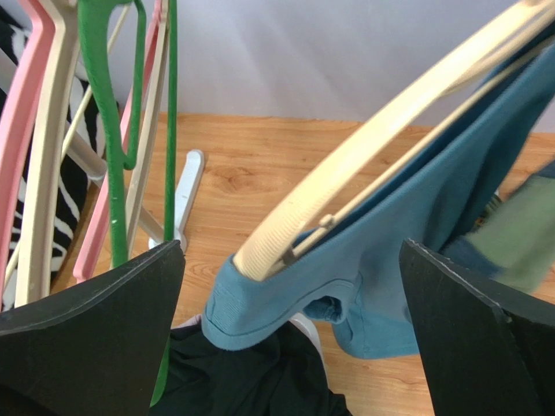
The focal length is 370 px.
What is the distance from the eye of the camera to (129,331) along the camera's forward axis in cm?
10.4

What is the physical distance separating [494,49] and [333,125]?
0.57 metres

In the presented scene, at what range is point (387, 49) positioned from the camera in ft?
1.87

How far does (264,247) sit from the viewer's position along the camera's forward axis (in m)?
0.17

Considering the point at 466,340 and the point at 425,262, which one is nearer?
the point at 466,340

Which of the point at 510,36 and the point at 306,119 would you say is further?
the point at 306,119

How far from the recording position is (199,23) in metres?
0.59

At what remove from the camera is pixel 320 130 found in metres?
0.73

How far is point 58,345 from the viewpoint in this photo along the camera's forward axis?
74 millimetres

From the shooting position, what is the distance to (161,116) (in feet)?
2.64

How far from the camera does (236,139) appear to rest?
0.75m

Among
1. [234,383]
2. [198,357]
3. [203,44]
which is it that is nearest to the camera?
[234,383]

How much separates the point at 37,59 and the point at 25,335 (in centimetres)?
17.8

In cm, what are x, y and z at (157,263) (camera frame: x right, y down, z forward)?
(-3.9, 1.8, 12.4)

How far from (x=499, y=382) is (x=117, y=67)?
0.78 meters

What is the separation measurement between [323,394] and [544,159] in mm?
564

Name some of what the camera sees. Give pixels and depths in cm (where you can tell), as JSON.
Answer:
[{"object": "olive garment", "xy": [535, 234], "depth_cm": 17.5}, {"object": "cream hanger", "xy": [378, 138]}]

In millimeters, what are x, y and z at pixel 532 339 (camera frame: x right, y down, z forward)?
(46, 24, 65)
